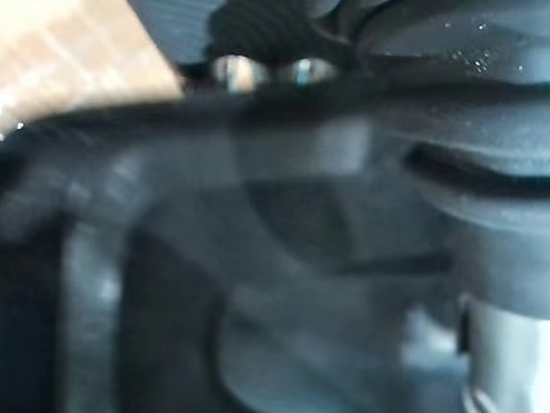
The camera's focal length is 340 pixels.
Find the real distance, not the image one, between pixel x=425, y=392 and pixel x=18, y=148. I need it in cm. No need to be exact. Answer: It's about 19 centimeters.
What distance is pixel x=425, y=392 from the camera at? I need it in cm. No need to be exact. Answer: That's 14 centimeters.
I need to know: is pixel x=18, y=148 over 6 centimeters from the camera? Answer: Yes.
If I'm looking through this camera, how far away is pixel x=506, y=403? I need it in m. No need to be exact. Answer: I'd say 0.06 meters.
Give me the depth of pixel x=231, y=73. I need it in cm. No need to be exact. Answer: I'd estimate 13 centimeters.
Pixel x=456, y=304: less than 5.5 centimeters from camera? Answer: No.
